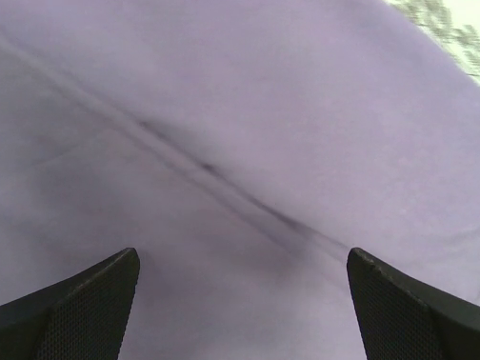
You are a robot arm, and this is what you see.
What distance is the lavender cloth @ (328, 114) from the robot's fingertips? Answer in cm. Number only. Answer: 8.0
